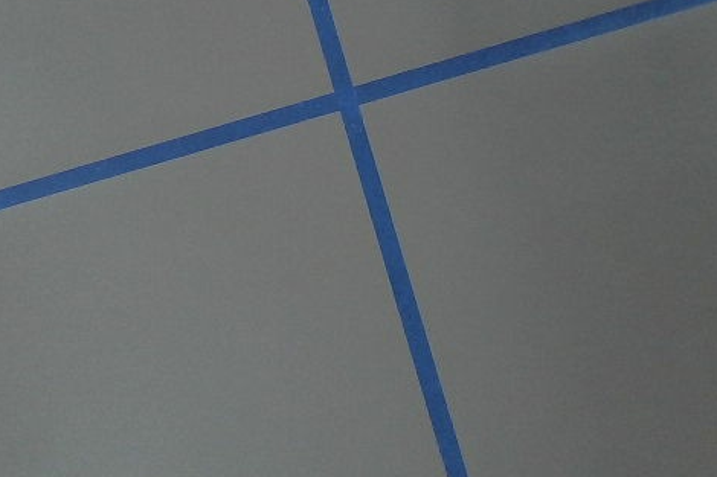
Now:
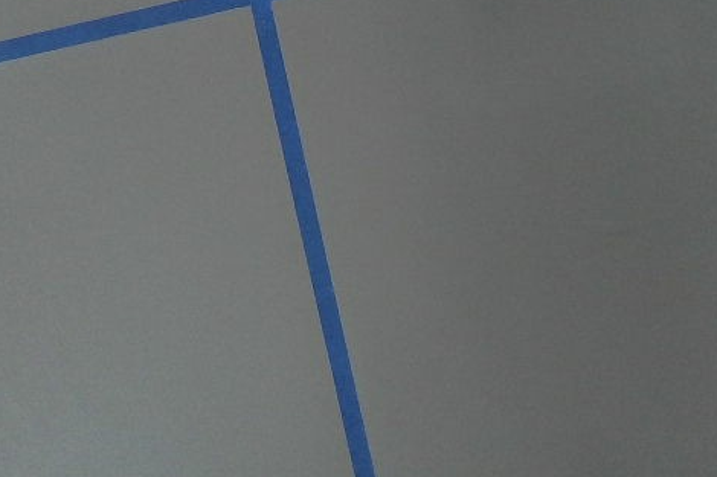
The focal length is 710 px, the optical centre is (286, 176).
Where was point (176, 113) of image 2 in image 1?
[274, 218]
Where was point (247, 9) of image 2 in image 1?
[336, 115]
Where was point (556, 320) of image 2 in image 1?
[666, 402]
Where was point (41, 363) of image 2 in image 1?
[152, 475]
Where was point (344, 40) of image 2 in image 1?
[432, 138]
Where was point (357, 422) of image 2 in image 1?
out of view
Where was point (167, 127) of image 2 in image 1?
[266, 231]
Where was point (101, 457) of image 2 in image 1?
out of view
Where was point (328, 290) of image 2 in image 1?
[435, 384]
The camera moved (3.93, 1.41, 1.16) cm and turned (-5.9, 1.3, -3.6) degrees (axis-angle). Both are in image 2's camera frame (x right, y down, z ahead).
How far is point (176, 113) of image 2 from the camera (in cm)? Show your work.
In image 1: (274, 218)
Lens distortion: small
Without the rotation = (274, 218) rotated by (5.9, -1.3, 3.6) degrees = (258, 144)
Parallax in x = 258 - 176 = 82 px
Pixels from centre = 258 - 286 = -28 px
Depth = (focal length × move right - pixels from centre × move ahead) / parallax = (710 × 3.93 - (-28) × 1.16) / 82 = (2790.3 - (-32.48)) / 82 = 2822.78 / 82 = 34.4 cm
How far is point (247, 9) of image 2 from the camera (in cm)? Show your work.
In image 1: (336, 115)
Lens distortion: small
Without the rotation = (336, 115) rotated by (5.9, -1.3, 3.6) degrees = (327, 43)
Parallax in x = 327 - 247 = 80 px
Pixels from centre = 327 - 286 = 41 px
Depth = (focal length × move right - pixels from centre × move ahead) / parallax = (710 × 3.93 - 41 × 1.16) / 80 = (2790.3 - 47.56) / 80 = 2742.74 / 80 = 34.3 cm
